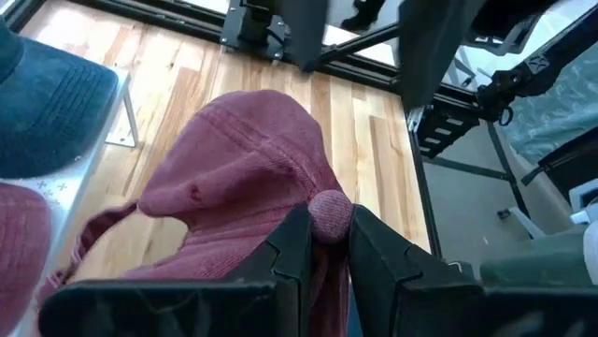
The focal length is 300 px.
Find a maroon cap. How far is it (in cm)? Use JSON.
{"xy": [23, 206], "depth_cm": 22.7}
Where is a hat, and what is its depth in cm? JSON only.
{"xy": [57, 87], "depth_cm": 27.3}
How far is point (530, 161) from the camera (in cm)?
251.1
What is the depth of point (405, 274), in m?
0.061
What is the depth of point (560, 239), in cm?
78.5
